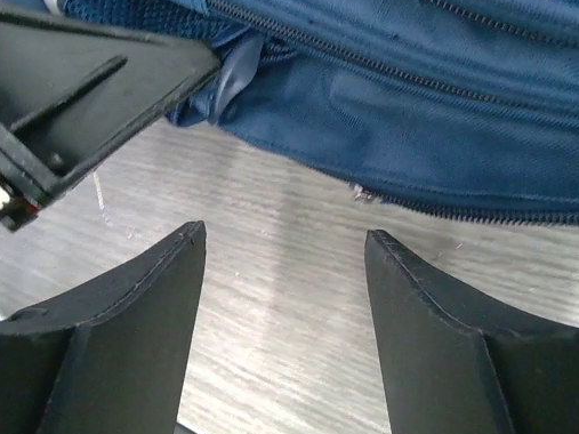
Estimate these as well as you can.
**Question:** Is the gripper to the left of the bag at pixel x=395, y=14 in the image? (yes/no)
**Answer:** yes

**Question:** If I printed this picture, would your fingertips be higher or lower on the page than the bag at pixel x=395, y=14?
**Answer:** lower

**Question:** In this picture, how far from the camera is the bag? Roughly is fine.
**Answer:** about 0.12 meters

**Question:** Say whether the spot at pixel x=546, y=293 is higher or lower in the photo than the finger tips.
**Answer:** lower

